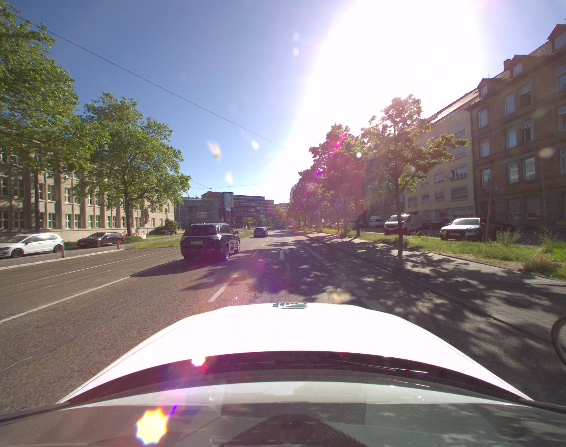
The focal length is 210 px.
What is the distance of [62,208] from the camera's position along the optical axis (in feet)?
91.3

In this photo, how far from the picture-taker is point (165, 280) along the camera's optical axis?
641 cm

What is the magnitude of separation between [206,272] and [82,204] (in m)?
36.1

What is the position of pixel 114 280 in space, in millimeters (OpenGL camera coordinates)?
(-5373, -1794, -6592)

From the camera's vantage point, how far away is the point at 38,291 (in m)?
5.81

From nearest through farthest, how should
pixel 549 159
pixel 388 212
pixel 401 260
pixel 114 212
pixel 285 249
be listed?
pixel 401 260 < pixel 285 249 < pixel 549 159 < pixel 114 212 < pixel 388 212

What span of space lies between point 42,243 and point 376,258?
930 inches

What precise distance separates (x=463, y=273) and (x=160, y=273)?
9.54 metres

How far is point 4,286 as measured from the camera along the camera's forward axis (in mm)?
6453

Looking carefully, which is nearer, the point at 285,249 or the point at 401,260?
the point at 401,260

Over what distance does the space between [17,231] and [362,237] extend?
36500 mm

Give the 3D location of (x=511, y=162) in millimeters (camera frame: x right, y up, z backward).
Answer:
(23096, 6118, -21770)

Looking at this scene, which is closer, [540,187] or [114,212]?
[540,187]

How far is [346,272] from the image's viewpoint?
6.84 m

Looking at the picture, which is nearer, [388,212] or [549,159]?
[549,159]

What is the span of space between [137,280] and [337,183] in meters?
18.9

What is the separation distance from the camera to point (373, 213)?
52800 millimetres

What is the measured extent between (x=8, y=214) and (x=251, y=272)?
35488 millimetres

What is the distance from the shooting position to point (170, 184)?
3193 cm

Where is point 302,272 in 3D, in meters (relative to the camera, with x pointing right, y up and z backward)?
(0.48, -1.58, -6.71)

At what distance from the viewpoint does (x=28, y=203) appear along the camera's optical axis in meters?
24.2

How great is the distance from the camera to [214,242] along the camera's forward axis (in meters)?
8.03

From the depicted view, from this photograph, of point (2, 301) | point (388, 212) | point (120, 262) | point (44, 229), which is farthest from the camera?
point (388, 212)
